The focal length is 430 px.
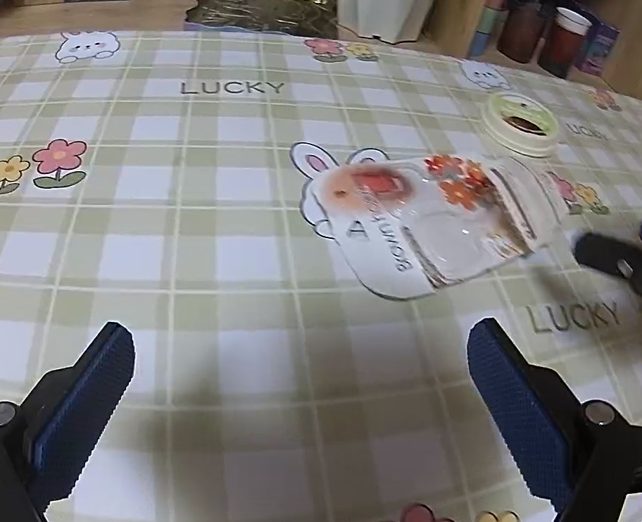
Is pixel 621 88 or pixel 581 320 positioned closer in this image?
pixel 581 320

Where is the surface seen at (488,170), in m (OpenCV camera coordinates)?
(0.114, -0.059, 0.274)

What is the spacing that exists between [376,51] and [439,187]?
24.1 centimetres

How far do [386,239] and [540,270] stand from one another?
0.12 meters

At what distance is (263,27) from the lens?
507 mm

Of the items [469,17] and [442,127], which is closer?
[442,127]

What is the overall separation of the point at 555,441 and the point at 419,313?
0.566 ft

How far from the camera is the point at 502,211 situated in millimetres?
299

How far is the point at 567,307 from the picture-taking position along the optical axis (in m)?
0.26

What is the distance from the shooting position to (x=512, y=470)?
0.620 feet

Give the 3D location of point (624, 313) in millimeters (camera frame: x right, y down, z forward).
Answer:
(230, 48, 269)

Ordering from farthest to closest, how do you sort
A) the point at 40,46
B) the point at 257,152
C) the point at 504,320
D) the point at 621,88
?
the point at 621,88
the point at 40,46
the point at 257,152
the point at 504,320

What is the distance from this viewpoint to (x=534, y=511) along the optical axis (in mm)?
175

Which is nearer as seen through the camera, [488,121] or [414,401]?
[414,401]

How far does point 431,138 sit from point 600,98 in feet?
1.36

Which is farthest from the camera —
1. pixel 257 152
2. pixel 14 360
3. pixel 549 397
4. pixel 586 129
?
pixel 586 129

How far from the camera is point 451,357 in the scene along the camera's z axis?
0.23m

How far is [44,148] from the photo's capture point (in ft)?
0.87

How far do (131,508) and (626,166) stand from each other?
0.56 metres

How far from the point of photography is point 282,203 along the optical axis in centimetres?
27.5

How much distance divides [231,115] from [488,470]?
30.3 cm

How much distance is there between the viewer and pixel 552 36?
1.936ft

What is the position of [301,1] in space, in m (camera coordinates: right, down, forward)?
(-0.028, -0.413, 0.607)
